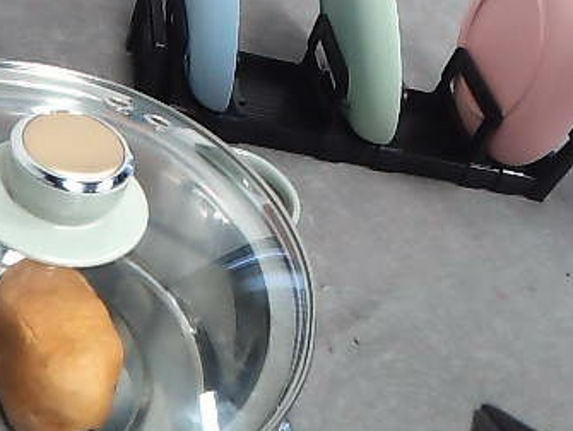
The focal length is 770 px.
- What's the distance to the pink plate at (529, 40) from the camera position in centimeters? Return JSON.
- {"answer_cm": 68}
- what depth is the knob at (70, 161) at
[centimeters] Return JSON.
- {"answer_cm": 28}
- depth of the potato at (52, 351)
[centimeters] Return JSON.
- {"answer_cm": 33}
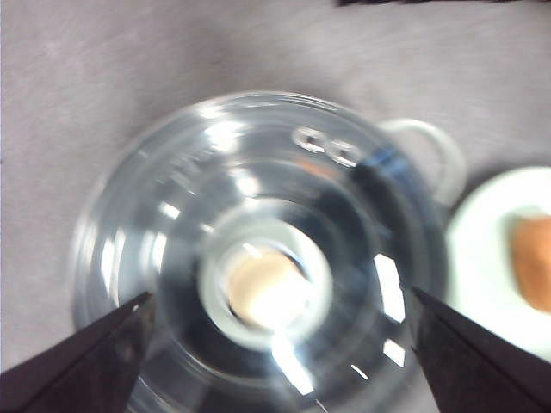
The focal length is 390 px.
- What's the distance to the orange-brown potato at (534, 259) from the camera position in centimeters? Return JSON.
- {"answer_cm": 36}
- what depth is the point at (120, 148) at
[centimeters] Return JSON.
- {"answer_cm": 40}
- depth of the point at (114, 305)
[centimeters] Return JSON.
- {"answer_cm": 26}
